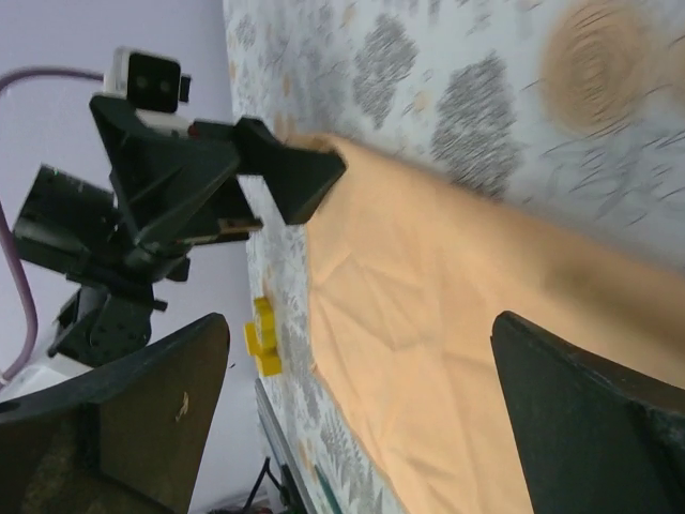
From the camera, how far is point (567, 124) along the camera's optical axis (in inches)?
5.74

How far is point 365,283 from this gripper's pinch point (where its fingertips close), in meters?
0.169

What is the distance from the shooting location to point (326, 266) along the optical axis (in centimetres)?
38.5

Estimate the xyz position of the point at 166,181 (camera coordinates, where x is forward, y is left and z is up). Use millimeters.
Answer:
(272, 101, 44)

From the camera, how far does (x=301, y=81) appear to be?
0.378 meters

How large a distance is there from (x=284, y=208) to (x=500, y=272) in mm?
208

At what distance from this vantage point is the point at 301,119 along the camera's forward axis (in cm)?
39.3

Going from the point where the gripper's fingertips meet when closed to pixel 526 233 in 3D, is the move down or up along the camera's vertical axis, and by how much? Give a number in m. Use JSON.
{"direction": "up", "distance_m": 0.029}

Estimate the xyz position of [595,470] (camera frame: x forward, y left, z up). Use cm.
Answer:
(8.1, -4.6, -3.9)

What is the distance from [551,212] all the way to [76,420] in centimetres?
14.8

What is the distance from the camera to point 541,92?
0.154 m

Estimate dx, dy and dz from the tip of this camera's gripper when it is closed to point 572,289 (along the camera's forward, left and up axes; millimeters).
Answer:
(4, -72, 9)

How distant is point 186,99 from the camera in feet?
1.255

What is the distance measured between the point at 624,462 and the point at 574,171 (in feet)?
0.328

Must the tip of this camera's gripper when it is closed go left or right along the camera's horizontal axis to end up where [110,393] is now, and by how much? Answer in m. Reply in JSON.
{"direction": "left", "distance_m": 0.047}

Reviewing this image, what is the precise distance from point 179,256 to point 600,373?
346 mm

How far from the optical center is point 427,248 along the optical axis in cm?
23.6

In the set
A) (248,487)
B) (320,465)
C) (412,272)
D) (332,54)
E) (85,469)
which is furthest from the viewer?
(248,487)

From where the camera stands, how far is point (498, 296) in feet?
0.621

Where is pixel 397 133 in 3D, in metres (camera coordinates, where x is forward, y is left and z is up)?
(0.248, -0.030, 0.066)

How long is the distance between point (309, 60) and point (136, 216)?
0.175m

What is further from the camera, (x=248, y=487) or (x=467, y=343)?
(x=248, y=487)

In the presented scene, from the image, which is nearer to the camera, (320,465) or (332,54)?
(332,54)

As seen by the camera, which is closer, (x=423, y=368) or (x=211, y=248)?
(x=423, y=368)

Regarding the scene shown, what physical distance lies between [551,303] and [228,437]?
889mm

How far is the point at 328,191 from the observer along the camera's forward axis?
13.09 inches

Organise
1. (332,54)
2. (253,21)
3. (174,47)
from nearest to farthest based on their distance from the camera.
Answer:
(332,54), (253,21), (174,47)
